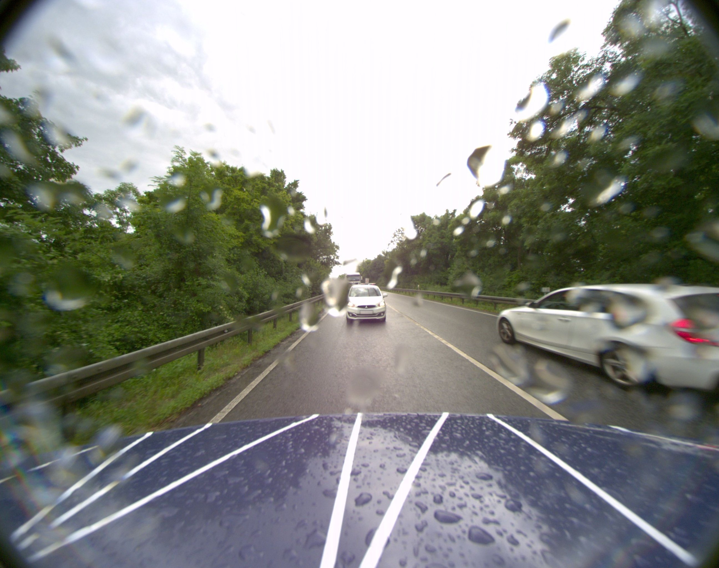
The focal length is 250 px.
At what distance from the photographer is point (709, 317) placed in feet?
8.68

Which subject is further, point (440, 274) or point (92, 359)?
point (440, 274)

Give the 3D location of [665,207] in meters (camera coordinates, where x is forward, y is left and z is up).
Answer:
(8.05, -9.71, 2.53)

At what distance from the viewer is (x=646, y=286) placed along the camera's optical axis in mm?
8759

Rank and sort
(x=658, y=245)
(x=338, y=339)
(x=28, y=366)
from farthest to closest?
(x=658, y=245)
(x=338, y=339)
(x=28, y=366)

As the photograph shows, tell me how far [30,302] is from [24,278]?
1.50 feet

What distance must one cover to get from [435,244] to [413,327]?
907 inches

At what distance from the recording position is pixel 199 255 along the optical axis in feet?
26.8

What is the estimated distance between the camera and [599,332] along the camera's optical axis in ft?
12.1

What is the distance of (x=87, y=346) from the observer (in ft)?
12.4

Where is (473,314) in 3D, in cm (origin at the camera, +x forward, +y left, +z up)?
(1259, -561, -138)

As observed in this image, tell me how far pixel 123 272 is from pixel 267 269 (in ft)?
34.9

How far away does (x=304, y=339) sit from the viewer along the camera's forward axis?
25.6 ft

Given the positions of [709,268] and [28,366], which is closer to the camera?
[28,366]

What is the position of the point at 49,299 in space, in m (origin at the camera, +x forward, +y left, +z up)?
(3.46, 4.27, -0.17)

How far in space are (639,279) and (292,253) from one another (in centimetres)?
2035

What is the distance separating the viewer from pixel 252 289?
33.9ft

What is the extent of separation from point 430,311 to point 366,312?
550 cm

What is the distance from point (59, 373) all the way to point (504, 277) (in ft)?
66.2

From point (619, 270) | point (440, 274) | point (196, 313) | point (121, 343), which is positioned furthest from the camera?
point (440, 274)

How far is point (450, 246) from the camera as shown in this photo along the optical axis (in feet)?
99.2

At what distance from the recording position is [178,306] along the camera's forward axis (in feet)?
20.5

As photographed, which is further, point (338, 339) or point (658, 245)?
point (658, 245)
